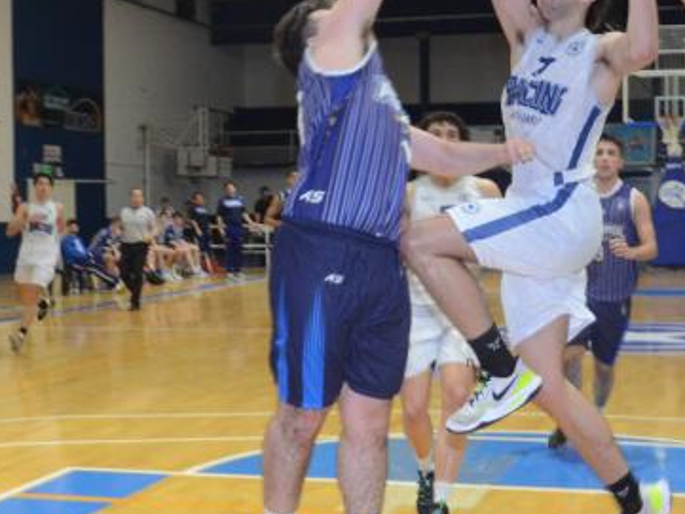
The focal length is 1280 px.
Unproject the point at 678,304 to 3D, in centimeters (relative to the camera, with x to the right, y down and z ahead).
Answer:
(467, 66, 1798)

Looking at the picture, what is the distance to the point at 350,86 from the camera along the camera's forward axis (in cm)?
372

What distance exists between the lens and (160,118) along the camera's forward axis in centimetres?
3011

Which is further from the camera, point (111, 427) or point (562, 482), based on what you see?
point (111, 427)

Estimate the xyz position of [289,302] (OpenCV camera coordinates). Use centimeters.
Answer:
(-16, 13, 375)

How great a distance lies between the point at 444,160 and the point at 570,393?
974 mm

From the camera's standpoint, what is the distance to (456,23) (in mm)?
30721

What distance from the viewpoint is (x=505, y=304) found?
4689 mm

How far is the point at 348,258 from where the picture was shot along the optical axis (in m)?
3.75

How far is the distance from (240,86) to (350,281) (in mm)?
31229

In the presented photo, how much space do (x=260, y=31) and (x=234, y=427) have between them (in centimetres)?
2440

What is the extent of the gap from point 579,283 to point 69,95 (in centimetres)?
2229

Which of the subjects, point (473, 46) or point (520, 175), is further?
point (473, 46)

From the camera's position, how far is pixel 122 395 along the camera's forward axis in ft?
32.7

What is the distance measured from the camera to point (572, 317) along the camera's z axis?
15.7 ft

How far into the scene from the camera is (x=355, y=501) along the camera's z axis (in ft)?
12.9

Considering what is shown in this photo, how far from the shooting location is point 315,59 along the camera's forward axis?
12.2ft

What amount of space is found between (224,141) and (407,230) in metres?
28.7

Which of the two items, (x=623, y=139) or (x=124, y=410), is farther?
(x=623, y=139)

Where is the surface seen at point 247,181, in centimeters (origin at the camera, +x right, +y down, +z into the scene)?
(-246, -197, 3300)

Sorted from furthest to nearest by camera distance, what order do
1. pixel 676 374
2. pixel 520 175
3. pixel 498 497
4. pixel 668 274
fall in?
pixel 668 274, pixel 676 374, pixel 498 497, pixel 520 175

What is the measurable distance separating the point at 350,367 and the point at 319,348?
151mm

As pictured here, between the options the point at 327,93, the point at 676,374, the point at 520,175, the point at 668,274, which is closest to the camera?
the point at 327,93
